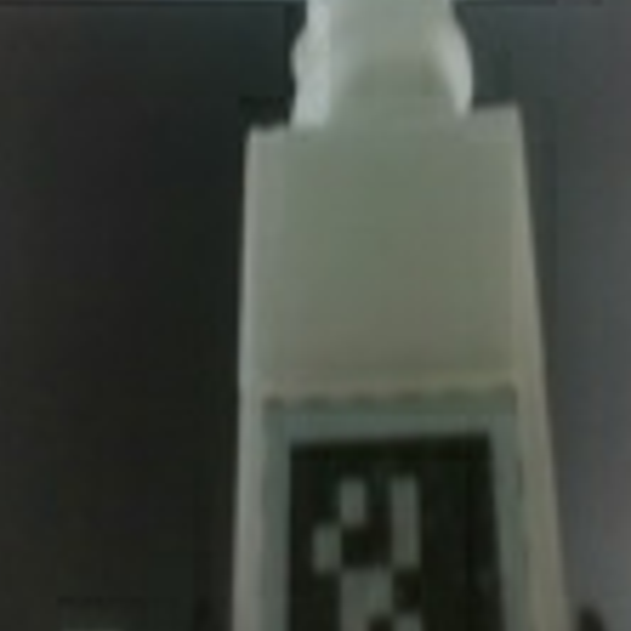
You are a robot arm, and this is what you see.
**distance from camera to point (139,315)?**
11.1in.

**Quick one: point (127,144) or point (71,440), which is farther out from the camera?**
Point (71,440).

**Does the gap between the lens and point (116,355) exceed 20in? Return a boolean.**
False

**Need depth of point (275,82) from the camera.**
9.5in.

